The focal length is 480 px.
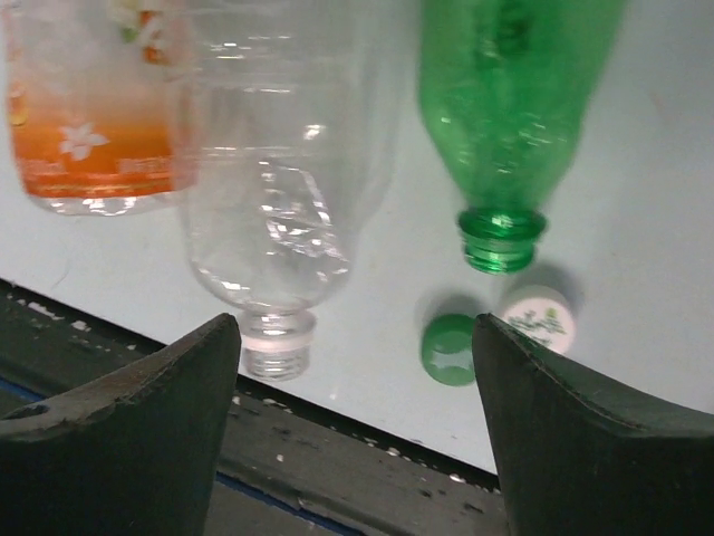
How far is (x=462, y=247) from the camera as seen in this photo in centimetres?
20.0

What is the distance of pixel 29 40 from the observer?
0.15 metres

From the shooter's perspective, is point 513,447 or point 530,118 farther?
point 530,118

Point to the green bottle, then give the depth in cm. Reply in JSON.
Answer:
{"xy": [504, 101], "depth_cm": 15.0}

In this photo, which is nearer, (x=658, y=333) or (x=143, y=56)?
(x=143, y=56)

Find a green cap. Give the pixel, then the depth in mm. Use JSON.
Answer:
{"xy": [450, 348], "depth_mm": 202}

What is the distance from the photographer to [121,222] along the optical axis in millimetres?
233

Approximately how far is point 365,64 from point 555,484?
15.8 centimetres

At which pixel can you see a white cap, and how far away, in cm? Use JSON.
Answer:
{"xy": [538, 317], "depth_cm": 19.1}

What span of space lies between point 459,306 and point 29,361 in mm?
243

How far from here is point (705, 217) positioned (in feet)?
0.58

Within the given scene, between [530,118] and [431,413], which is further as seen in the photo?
[431,413]

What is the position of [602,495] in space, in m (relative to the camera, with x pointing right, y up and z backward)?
(0.036, -0.033, -0.069)

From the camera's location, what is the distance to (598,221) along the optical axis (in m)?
0.18

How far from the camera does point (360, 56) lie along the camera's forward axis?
0.19 meters

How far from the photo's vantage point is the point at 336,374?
232 millimetres

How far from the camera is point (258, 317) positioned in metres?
0.18

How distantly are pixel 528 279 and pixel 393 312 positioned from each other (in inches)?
2.33

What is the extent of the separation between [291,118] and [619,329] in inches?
6.27

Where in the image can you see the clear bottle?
(264,201)

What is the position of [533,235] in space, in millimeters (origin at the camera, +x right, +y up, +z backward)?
(63, 12, -170)
